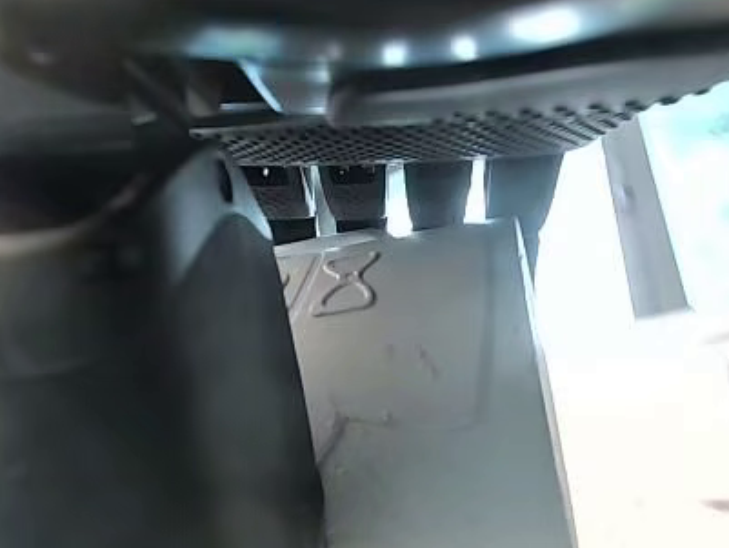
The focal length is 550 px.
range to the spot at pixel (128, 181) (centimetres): 5.2
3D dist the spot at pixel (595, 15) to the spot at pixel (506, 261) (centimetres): 5.5
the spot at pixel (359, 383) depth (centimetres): 9.5
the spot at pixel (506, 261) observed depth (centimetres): 10.2
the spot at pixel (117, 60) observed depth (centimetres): 5.6
